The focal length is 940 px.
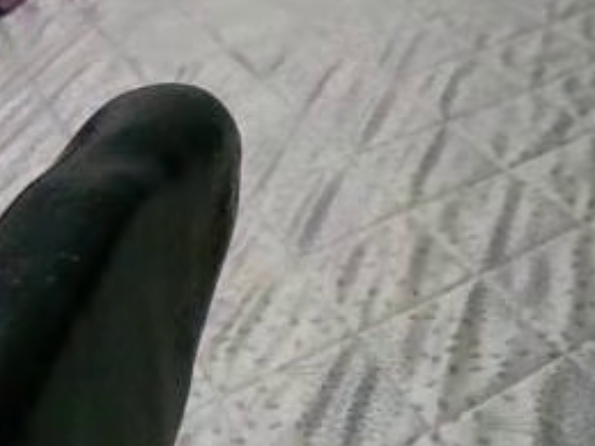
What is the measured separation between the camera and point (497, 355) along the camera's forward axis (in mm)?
587

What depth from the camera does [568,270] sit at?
0.63 meters

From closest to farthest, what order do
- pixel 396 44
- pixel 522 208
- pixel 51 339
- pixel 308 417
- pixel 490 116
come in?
pixel 51 339
pixel 308 417
pixel 522 208
pixel 490 116
pixel 396 44

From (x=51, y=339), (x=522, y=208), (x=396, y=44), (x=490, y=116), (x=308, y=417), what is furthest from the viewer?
(x=396, y=44)

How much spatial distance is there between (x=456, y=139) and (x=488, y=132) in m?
0.03

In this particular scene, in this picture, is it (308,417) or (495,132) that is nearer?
(308,417)

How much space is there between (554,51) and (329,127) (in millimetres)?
231

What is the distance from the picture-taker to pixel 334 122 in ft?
2.75

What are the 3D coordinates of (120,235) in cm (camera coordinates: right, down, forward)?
(-1.3, 0.1, 7.6)

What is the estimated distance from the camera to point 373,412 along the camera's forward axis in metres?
0.58

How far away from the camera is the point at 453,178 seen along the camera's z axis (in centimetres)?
73.8

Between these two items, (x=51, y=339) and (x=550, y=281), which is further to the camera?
(x=550, y=281)

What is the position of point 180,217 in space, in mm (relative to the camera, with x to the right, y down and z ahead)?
(-10, -1, 89)

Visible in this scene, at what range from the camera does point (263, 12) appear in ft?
3.45

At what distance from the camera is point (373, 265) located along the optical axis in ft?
2.23

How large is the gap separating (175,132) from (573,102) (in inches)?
29.28

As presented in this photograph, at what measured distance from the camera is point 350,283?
0.67 meters

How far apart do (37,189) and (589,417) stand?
50.3cm

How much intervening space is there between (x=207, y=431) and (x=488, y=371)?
172 mm

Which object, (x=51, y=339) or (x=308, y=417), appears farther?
(x=308, y=417)

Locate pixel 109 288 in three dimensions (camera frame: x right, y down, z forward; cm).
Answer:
(-1.4, 0.5, 7.4)

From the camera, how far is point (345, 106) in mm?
857

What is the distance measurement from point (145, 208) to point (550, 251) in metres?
0.60
